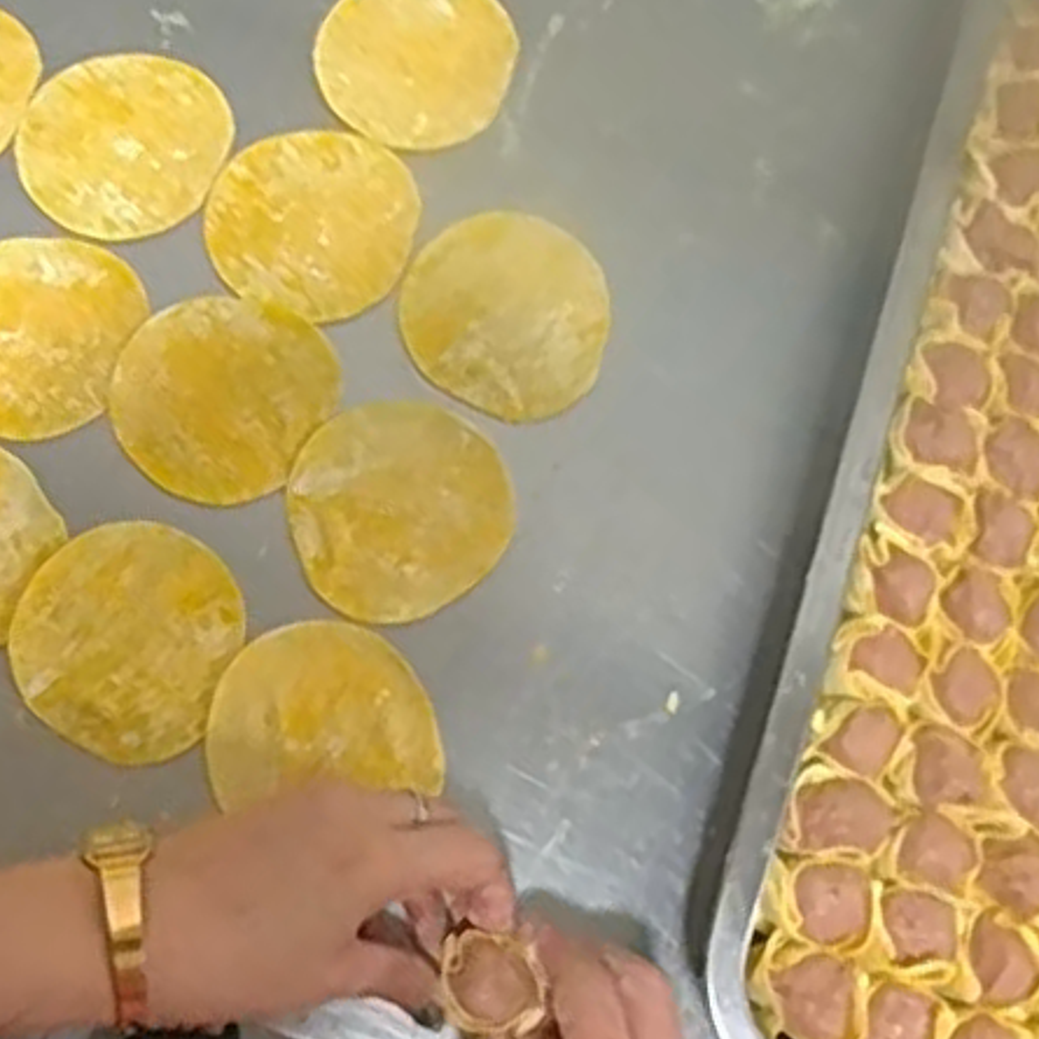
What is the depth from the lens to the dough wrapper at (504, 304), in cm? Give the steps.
Edge pixels: (396, 316), (611, 316)
Real size across the view ≈ 8.5 cm
Size in pixels = 611 - 396 = 215 px
Focal length ≈ 1320 px
Distance from the camera = focal length × real size / size in pixels = 1320 × 8.5 / 215 = 52.2 cm
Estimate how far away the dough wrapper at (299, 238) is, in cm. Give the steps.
Edge pixels: (202, 226), (419, 226)
Real size across the view ≈ 8.6 cm
Size in pixels = 419 - 202 = 217 px
Distance from the camera = focal length × real size / size in pixels = 1320 × 8.6 / 217 = 52.3 cm
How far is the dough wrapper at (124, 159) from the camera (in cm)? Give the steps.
Edge pixels: (13, 148), (232, 148)
Real size across the view ≈ 8.9 cm
Size in pixels = 232 - 13 = 219 px
Distance from the camera = focal length × real size / size in pixels = 1320 × 8.9 / 219 = 53.6 cm
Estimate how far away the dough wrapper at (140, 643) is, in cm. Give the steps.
Edge pixels: (126, 520), (126, 766)
Real size across the view ≈ 8.8 cm
Size in pixels = 766 - 520 = 246 px
Distance from the camera = focal length × real size / size in pixels = 1320 × 8.8 / 246 = 47.2 cm
